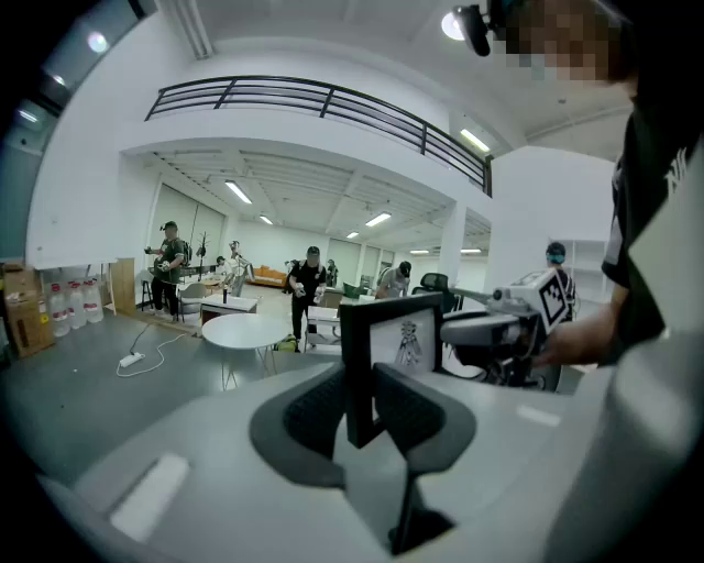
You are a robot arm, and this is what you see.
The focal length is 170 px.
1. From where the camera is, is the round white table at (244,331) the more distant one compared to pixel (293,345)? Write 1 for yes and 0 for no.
0
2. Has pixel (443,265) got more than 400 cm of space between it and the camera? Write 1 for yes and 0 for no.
0
